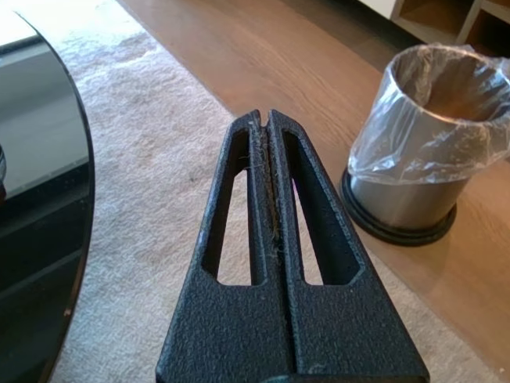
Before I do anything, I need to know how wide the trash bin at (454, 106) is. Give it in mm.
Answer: ~182 mm
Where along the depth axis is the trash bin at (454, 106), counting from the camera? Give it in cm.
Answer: ~88.7 cm
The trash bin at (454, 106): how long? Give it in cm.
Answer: ~35.8 cm
